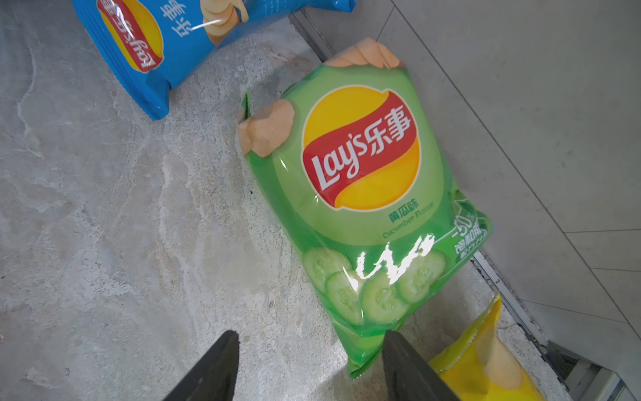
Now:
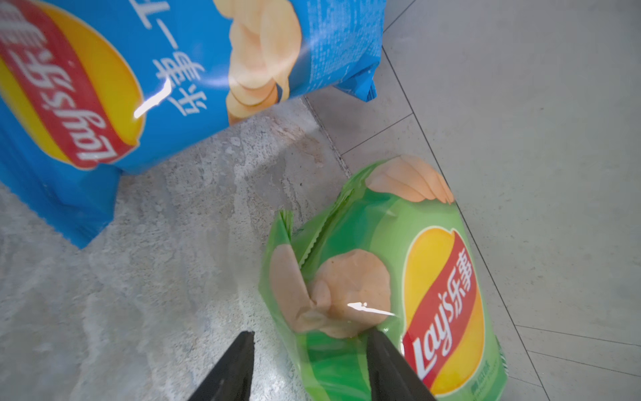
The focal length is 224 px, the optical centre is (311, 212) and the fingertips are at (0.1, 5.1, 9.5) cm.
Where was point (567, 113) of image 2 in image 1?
out of view
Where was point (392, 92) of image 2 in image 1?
out of view
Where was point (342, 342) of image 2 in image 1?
[264, 156]
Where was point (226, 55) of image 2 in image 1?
out of view
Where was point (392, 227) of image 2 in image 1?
[308, 84]
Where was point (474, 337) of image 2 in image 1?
[396, 177]
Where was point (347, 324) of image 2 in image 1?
[263, 143]
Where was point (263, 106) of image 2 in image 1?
[229, 25]
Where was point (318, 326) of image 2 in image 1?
[249, 147]
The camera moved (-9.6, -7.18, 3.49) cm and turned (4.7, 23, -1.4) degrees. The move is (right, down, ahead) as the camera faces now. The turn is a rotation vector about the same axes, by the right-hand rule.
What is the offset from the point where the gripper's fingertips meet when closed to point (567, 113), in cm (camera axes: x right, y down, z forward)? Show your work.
Same point in image 1: out of view, so can't triangulate
Depth ≈ 13.2 cm
Right of the camera ≈ 15.1 cm
Down from the camera ≈ -5.4 cm
Offset = (right, down, depth) − fingertips = (15.1, -5.4, 13.2) − (0.1, 5.1, 9.5) = (15.0, -10.5, 3.7) cm
Is that point where the fingertips would close? no
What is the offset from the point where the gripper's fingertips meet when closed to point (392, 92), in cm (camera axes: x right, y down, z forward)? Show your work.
Same point in image 1: out of view, so can't triangulate
Depth ≈ 18.5 cm
Right of the camera ≈ 6.7 cm
Down from the camera ≈ -9.2 cm
Offset = (right, down, depth) − fingertips = (6.7, -9.2, 18.5) − (0.1, 5.1, 9.5) = (6.6, -14.3, 9.0) cm
Is that point where the fingertips would close? no
